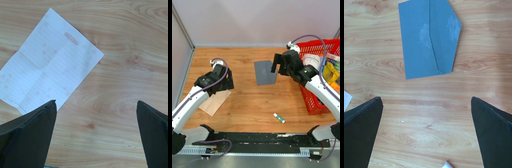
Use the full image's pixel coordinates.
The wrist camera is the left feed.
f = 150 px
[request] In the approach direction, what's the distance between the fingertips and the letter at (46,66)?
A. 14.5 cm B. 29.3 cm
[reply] A
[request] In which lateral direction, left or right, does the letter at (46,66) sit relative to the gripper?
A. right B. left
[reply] B
